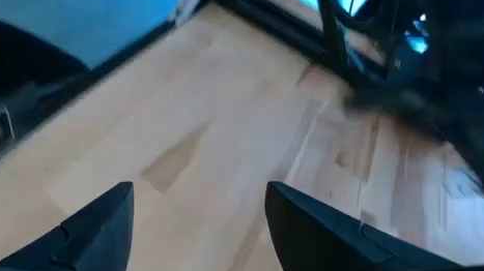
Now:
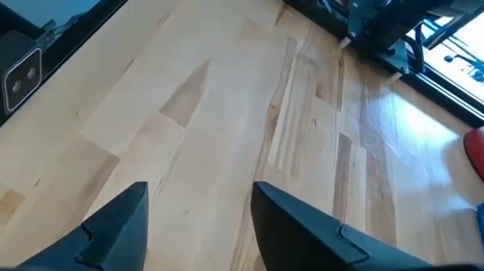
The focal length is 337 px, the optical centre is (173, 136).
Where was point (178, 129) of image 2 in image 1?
[155, 195]
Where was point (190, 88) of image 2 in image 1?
[179, 150]
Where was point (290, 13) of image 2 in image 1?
[316, 73]
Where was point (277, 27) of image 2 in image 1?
[298, 87]
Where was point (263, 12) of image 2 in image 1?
[284, 72]
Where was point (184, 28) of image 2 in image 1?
[187, 88]
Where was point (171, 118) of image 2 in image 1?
[150, 182]
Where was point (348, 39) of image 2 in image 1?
[385, 101]
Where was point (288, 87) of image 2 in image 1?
[301, 153]
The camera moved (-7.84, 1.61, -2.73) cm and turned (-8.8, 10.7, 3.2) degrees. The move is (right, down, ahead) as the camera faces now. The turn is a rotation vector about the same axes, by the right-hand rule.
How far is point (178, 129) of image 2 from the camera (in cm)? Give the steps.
In image 1: (155, 195)
Lens distortion: small
Without the rotation = (155, 195) rotated by (8.8, -10.7, -3.2) degrees = (93, 146)
Parallax in x = 93 - 178 = -85 px
Pixels from centre = 93 - 173 = -80 px
Depth = (focal length × move right - pixels from centre × move ahead) / parallax = (337 × (-7.84) - (-80) × (-2.73)) / (-85) = (-2642.08 - 218.4) / (-85) = -2860.48 / (-85) = 33.7 cm
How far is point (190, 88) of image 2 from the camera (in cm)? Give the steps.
In image 1: (179, 150)
Lens distortion: small
Without the rotation = (179, 150) rotated by (8.8, -10.7, -3.2) degrees = (115, 99)
Parallax in x = 115 - 190 = -75 px
Pixels from centre = 115 - 173 = -58 px
Depth = (focal length × move right - pixels from centre × move ahead) / parallax = (337 × (-7.84) - (-58) × (-2.73)) / (-75) = (-2642.08 - 158.34) / (-75) = -2800.42 / (-75) = 37.3 cm
